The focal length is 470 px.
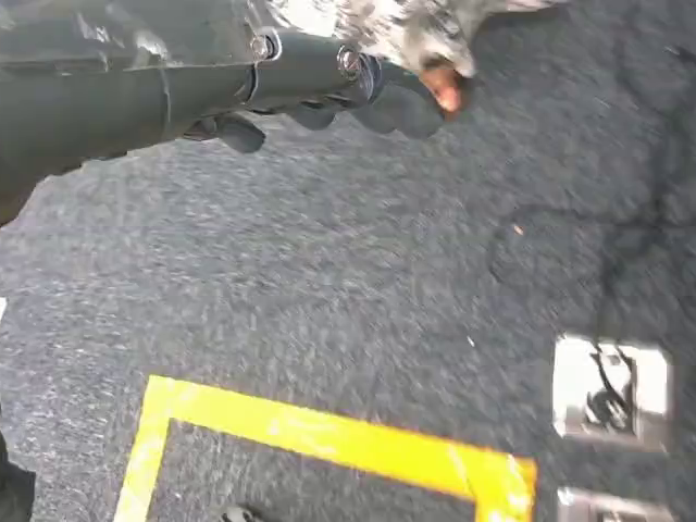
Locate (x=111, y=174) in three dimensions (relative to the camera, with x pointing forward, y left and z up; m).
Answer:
(0.914, 0.475, 0.174)

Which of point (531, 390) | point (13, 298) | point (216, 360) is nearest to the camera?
point (531, 390)

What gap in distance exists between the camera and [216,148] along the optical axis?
830mm

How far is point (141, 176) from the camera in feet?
2.892

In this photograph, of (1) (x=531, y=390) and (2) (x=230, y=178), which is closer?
(1) (x=531, y=390)

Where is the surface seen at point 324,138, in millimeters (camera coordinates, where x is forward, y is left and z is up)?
(751, 38, 197)

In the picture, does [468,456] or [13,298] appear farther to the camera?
[13,298]

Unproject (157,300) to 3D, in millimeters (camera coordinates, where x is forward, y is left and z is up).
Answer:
(788, 329, -68)

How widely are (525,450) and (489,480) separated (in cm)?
5.4

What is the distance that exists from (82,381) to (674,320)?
2.918 ft

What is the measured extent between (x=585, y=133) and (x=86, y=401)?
882 mm

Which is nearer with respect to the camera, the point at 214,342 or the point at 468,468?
the point at 468,468

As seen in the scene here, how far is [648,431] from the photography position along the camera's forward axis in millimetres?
499

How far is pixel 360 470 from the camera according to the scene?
59.6 cm

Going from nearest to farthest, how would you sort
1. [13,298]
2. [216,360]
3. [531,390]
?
[531,390] < [216,360] < [13,298]

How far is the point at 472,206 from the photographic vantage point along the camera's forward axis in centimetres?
63.5

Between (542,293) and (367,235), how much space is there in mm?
246

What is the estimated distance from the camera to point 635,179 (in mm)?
571

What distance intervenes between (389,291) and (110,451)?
0.531 m

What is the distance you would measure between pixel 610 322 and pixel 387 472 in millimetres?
321

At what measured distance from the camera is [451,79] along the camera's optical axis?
25.93 inches

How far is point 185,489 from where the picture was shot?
2.219 ft

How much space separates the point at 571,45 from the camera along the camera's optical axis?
645mm
